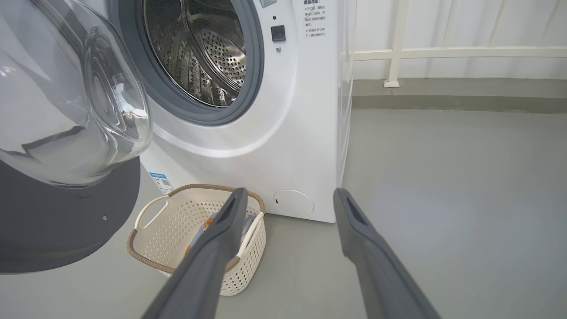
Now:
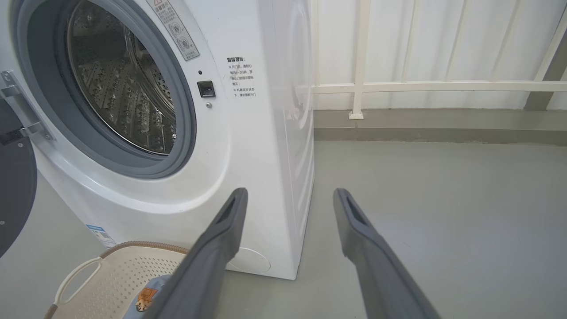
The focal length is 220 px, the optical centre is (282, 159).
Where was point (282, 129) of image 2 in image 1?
[341, 72]
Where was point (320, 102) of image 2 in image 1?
[354, 70]
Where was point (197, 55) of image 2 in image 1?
[274, 1]
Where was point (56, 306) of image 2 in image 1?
[136, 231]
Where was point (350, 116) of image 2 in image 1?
[385, 84]
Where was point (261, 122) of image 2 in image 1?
[326, 62]
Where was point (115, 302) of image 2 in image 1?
[178, 235]
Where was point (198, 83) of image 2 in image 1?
[272, 28]
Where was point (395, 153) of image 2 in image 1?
[431, 121]
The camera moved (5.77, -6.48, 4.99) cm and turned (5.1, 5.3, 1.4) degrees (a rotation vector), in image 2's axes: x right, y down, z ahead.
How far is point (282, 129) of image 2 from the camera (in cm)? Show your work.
Same point in image 1: (341, 72)
Lens distortion: small
With the camera's turn undone = (341, 72) rotated by (-5.1, -5.3, -1.4) degrees = (316, 94)
Parallax in y = 94 − 129 = -35 px
Pixels from centre = 94 − 159 = -65 px
Depth = (focal length × move down − pixels from centre × move ahead) ÷ parallax = (220 × (-6.48) − (-65) × 4.99) ÷ (-35) = (-1425.6 − (-324.35)) ÷ (-35) = -1101.25 ÷ (-35) = 31.5 cm
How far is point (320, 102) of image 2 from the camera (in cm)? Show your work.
Same point in image 1: (354, 70)
Lens distortion: small
With the camera's turn undone = (354, 70) rotated by (-5.1, -5.3, -1.4) degrees = (328, 93)
Parallax in y = 93 − 102 = -9 px, too small to triangulate
Estimated depth ≈ 110.5 cm
